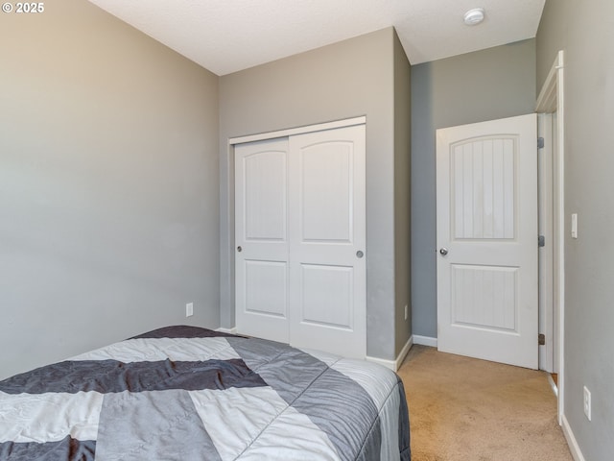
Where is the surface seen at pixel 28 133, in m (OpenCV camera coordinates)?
(-1.65, -0.57, 1.92)

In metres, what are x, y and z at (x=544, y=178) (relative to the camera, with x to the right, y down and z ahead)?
(1.88, -0.41, 2.56)

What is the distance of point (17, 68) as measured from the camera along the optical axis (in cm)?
188

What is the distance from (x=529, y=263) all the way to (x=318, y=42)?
252 cm

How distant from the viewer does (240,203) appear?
3355 millimetres

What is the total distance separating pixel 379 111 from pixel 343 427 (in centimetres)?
228

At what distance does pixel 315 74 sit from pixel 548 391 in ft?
9.86

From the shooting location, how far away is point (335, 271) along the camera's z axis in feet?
9.21

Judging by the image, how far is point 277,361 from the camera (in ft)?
4.29

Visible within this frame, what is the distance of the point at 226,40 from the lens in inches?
107

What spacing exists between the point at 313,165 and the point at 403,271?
1.22m

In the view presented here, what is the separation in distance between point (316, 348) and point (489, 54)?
3005 mm

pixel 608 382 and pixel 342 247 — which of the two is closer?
pixel 608 382

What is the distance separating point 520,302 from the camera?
8.66 feet

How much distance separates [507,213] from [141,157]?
302 centimetres

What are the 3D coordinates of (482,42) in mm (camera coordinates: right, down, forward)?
(1491, -1598, 2766)

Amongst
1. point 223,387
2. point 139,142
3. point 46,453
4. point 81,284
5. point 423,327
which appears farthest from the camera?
point 423,327

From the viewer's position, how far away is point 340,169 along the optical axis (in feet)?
9.08

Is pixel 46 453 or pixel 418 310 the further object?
pixel 418 310

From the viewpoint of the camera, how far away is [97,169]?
2281mm

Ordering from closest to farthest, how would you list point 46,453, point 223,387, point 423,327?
point 46,453 → point 223,387 → point 423,327

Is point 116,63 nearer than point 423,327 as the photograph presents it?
Yes

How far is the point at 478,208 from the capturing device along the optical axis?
2.81m
